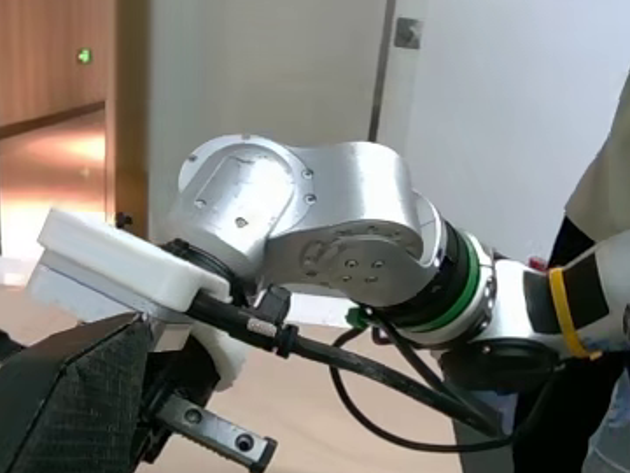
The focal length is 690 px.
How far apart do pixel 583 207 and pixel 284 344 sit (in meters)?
0.799

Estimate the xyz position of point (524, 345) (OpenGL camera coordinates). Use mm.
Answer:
(116, -60, -373)

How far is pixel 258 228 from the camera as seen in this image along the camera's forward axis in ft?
0.943

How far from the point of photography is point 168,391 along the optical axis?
0.260 m

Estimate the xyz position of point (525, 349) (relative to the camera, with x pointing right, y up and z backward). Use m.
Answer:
(0.117, -0.062, -0.373)

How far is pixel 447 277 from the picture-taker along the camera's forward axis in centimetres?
34.2

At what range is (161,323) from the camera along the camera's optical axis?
244mm

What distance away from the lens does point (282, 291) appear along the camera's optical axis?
29.9 centimetres

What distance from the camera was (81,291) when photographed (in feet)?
0.800

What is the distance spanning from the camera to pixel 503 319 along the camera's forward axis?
37.6 cm

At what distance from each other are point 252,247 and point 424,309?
109mm

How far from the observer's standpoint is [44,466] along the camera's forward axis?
6.6 centimetres

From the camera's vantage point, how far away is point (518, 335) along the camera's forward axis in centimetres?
37.4

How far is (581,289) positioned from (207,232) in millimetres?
217

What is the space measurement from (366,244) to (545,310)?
0.137 metres

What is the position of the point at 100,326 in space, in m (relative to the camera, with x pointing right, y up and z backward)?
(-0.030, -0.013, -0.095)

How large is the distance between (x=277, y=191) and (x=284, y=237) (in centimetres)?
2.1

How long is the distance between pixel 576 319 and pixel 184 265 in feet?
0.762
